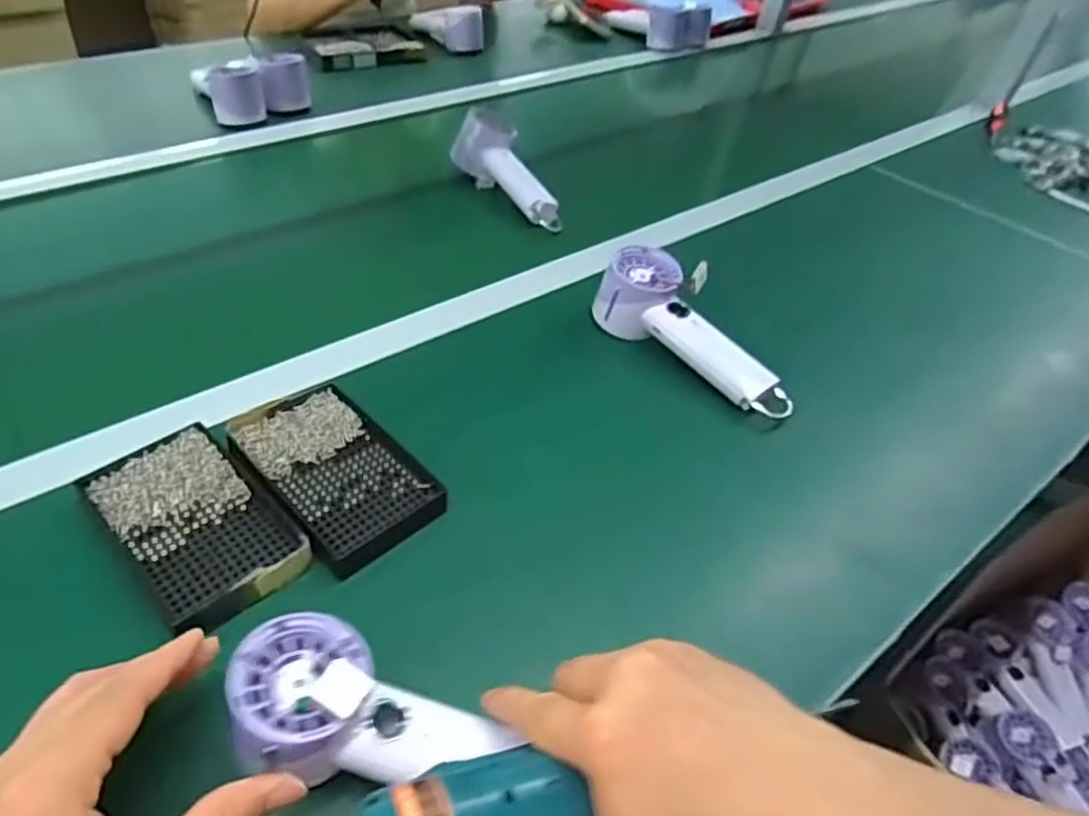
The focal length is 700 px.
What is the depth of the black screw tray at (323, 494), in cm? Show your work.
Edge pixels: (274, 401), (395, 546)
Real span ≈ 13.1 cm
Span in the image = sqrt((395 - 274)^2 + (546 - 401)^2) = 189 px
Distance from the camera = focal length * real span / span in the image = 700 * 13.1 / 189 = 48.5 cm
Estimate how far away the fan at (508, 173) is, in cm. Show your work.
Edge pixels: (458, 130), (561, 229)
Real span ≈ 16.7 cm
Span in the image = sqrt((561 - 458)^2 + (229 - 130)^2) = 143 px
Distance from the camera = focal length * real span / span in the image = 700 * 16.7 / 143 = 81.7 cm
